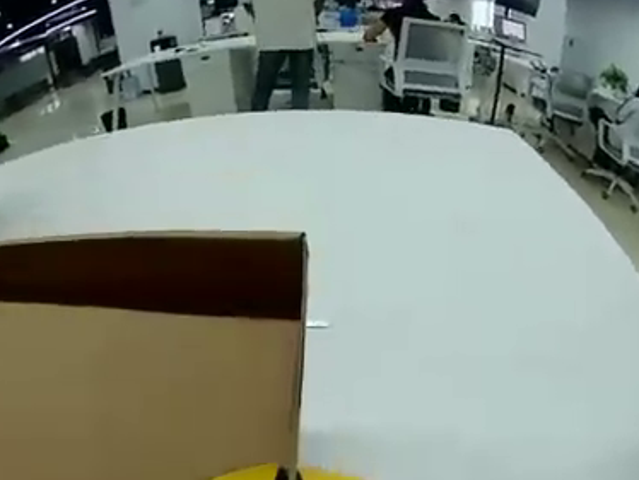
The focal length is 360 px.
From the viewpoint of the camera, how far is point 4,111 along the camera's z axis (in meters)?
4.109

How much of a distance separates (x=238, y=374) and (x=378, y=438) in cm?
13.2

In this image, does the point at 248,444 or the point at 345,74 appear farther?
the point at 345,74

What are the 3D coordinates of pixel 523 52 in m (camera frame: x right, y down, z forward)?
(1.869, -1.785, 2.563)

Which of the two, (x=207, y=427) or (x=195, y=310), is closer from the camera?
(x=207, y=427)

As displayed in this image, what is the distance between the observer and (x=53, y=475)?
0.328ft

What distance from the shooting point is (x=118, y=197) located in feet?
1.626

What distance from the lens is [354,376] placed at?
0.256 m

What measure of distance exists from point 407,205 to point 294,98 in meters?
2.280

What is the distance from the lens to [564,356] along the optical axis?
26.6 centimetres

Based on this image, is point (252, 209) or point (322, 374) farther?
point (252, 209)

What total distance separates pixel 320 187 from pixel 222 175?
0.152 metres

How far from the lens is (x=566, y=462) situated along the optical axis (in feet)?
0.612

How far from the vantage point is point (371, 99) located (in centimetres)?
277.0

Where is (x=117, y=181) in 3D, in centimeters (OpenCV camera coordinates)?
(-33.9, -11.3, 54.3)

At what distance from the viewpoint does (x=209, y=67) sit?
102.71 inches

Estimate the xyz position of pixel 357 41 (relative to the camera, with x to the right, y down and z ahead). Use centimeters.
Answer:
(33.3, -155.6, 249.5)

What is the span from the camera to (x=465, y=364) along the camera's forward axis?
10.35 inches

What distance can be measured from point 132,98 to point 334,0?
126.16 inches

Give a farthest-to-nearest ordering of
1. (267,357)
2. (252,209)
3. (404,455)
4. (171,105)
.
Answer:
(171,105) > (252,209) > (404,455) > (267,357)

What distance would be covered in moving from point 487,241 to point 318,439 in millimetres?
302

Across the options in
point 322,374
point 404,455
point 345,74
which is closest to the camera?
point 404,455

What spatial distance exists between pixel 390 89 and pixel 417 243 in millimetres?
2520
